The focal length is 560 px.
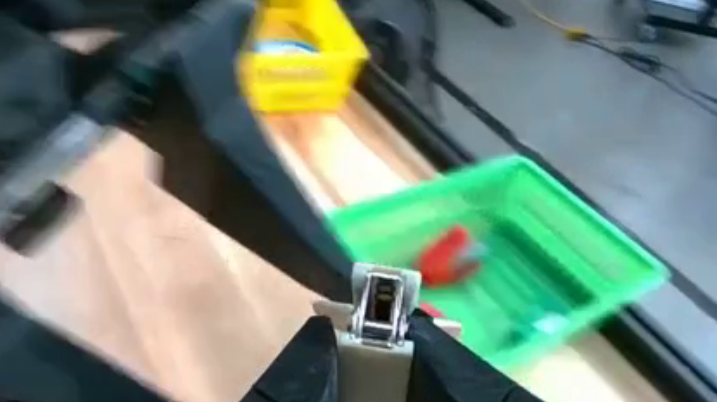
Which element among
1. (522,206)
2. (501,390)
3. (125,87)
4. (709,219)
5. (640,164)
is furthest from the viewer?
(640,164)

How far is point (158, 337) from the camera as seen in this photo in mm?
281

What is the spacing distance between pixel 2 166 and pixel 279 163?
2.41 inches

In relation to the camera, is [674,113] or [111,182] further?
[674,113]

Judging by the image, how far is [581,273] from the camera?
1.110ft

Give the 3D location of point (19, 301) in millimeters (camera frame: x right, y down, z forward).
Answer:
(-182, 53, 282)

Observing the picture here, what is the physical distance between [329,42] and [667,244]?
170.9cm

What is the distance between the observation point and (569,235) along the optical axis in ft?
1.122

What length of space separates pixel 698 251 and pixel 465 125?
898mm

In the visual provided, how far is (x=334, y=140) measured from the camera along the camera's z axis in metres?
0.449

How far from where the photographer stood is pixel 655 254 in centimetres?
179.9

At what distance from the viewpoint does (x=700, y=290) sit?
1701 millimetres

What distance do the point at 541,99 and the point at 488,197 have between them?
90.28 inches

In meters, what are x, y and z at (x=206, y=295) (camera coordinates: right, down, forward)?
(-0.086, 0.054, 0.308)

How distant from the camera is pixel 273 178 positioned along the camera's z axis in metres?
0.137

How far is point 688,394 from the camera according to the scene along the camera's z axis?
299mm

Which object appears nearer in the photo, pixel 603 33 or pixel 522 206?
pixel 522 206

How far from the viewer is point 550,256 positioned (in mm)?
354

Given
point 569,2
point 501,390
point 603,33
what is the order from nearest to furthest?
point 501,390 < point 603,33 < point 569,2

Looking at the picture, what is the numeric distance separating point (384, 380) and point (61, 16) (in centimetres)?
11.4

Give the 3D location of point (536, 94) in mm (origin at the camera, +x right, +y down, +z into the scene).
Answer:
(769, -461, 2525)

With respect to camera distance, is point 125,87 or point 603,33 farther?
point 603,33

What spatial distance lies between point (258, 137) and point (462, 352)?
77 millimetres
